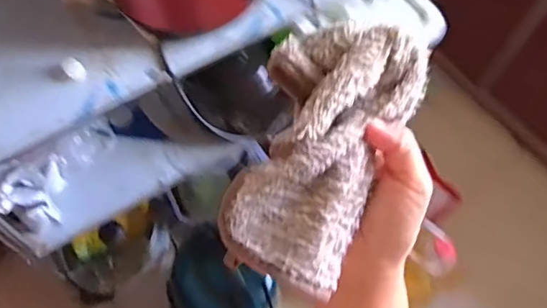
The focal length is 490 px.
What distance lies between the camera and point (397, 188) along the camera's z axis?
1.026 ft

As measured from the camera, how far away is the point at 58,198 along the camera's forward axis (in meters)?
1.043

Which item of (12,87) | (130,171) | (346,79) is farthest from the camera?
(130,171)

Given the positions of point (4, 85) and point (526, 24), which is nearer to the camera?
point (4, 85)

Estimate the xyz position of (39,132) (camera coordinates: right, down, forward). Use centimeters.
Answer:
(-35.7, -3.3, 71.0)

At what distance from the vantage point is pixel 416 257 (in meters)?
1.184

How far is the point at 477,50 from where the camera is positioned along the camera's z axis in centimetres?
235.5

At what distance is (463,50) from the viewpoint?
2.412m

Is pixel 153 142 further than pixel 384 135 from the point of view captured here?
Yes

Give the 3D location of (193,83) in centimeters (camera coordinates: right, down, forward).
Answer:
(-20.8, -18.4, 124.0)

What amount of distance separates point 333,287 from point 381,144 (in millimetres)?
87

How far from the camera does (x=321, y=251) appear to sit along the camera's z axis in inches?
11.12

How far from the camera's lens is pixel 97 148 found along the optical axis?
108.4 cm

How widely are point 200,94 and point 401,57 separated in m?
0.999

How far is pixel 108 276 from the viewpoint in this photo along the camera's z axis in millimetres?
1393

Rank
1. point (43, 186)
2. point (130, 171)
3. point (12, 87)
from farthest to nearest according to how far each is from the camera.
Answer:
point (130, 171)
point (43, 186)
point (12, 87)

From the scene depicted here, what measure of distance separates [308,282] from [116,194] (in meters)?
0.904

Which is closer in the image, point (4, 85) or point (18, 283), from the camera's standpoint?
point (4, 85)

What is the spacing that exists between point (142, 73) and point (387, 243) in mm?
536

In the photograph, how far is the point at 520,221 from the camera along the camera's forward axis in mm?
1961

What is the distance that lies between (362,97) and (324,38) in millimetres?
42

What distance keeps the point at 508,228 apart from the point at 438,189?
2.633ft

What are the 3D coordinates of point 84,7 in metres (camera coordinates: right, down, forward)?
(-0.343, -0.265, 0.834)
